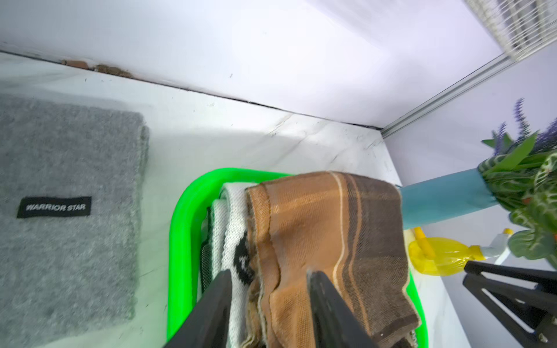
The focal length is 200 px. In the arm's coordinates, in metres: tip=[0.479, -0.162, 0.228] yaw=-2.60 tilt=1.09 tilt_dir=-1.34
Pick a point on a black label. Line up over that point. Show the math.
Black label: at (66, 210)
Going straight down, the gripper lands at: (193, 289)
Offset right in the picture ≈ -0.133 m
Offset up in the picture ≈ 0.058 m
Picture right, in the arm's axes = (cos(yaw), sin(yaw)) = (cos(-2.60), sin(-2.60)) = (-0.857, -0.516)
Picture up, in the arm's axes = (-sin(yaw), cos(yaw)) = (0.516, -0.857)
Move = offset right × picture right + offset up × picture up = -0.133 × (-0.857, -0.516) + 0.058 × (0.516, -0.857) = (0.144, 0.019) m
Goal = tip + move = (0.479, -0.162) + (0.144, 0.019) = (0.623, -0.143) m
Distance to move = √(0.144² + 0.019²) = 0.145 m
Already lined up (within 0.02 m)? 0.145 ≥ 0.02, so no
